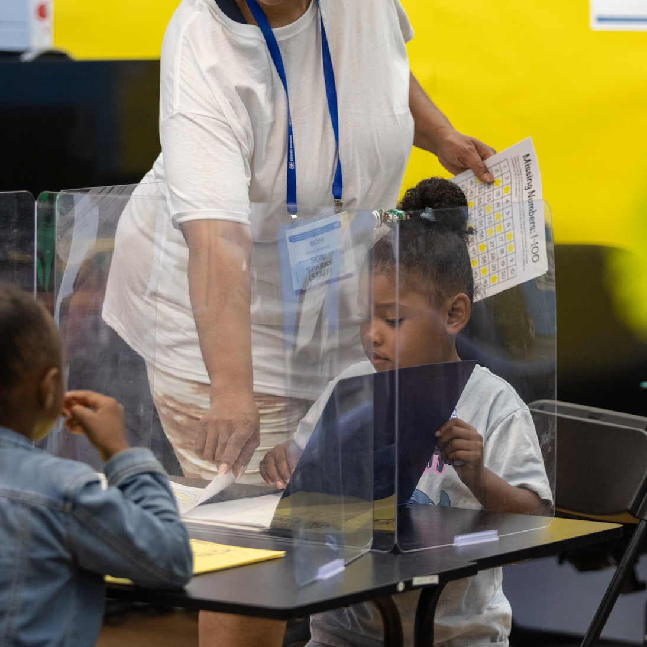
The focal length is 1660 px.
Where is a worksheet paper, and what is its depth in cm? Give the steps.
Pixel: (506, 220)
Opposite edges: (503, 290), (510, 148)
Size in pixels = √((510 − 503)² + (290 − 148)²) = 142 px
Actual size ≈ 18.6 cm
Depth = focal length × actual size ÷ size in pixels = 1660 × 18.6 ÷ 142 = 217.4 cm
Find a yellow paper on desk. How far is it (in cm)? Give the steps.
Pixel: (217, 558)
Opposite edges: (106, 576), (283, 552)
Size in pixels = √((283 − 106)² + (576 − 552)²) = 179 px
Actual size ≈ 20.9 cm
Depth = focal length × actual size ÷ size in pixels = 1660 × 20.9 ÷ 179 = 193.8 cm
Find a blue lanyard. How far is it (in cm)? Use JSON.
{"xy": [282, 77], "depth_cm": 230.6}
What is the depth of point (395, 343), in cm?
200.2
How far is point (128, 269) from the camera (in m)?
2.270
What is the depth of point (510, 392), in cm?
214.2
